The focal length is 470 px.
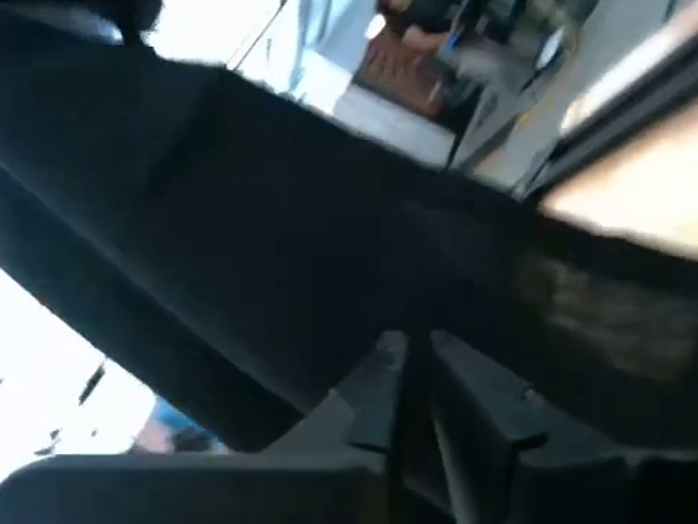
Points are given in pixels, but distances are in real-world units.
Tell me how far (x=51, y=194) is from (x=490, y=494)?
15.4 cm

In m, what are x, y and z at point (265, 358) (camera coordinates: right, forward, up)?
(-0.024, 0.141, -0.029)

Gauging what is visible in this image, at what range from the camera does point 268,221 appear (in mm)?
152

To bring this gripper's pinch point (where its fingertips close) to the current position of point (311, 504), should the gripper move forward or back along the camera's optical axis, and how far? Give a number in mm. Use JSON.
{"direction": "back", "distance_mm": 72}

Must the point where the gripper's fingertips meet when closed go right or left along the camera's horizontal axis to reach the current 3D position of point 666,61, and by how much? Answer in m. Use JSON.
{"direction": "right", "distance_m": 0.310}

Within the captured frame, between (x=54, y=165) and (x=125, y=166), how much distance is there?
2.3cm

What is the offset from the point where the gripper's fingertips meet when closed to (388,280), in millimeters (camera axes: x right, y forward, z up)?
(-6, 37, 15)

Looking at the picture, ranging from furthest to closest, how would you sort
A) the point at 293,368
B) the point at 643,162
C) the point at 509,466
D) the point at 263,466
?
the point at 643,162 → the point at 293,368 → the point at 509,466 → the point at 263,466

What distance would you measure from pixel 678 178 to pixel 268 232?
378 mm

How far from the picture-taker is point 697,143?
1.219ft

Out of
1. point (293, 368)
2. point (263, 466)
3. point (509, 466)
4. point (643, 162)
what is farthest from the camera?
point (643, 162)

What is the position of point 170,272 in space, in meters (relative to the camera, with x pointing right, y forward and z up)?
(-0.054, 0.148, -0.003)

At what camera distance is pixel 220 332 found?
145mm

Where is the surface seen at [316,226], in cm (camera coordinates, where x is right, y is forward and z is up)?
(-1.0, 15.1, 1.1)

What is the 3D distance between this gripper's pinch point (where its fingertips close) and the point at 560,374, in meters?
0.055

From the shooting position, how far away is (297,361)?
140mm

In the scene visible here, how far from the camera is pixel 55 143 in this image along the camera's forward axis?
15.7 cm

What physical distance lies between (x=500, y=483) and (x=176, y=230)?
12.0 centimetres

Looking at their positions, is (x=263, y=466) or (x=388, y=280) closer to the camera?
(x=263, y=466)

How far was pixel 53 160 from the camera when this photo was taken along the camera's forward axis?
155mm

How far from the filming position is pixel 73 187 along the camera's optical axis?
0.154m

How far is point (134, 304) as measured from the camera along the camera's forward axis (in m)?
0.164

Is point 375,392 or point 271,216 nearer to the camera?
point 375,392

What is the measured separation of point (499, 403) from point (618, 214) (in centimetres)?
44.1

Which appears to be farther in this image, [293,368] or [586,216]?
[586,216]

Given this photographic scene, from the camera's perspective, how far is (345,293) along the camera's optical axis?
0.145 meters

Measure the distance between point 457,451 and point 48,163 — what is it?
149 mm
